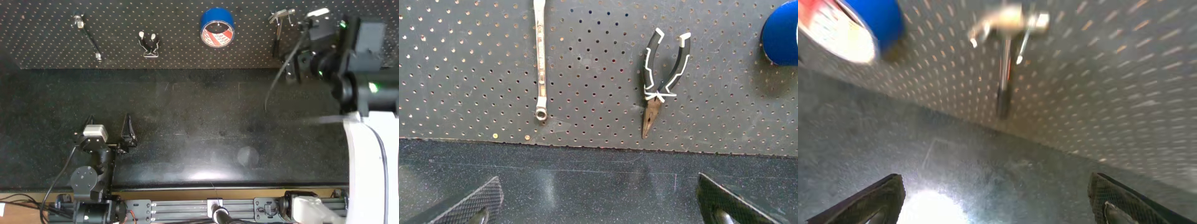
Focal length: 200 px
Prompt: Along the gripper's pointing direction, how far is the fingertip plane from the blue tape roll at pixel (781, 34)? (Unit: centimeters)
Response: 23.1

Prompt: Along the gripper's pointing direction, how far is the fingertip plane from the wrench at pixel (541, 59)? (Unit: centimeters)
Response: 21.5

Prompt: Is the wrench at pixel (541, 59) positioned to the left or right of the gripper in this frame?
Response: left

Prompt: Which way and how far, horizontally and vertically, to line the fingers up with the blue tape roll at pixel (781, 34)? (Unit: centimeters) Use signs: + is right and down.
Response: (+23.4, -4.8)

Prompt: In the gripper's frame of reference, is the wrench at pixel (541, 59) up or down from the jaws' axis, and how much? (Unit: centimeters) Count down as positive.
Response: -1.4

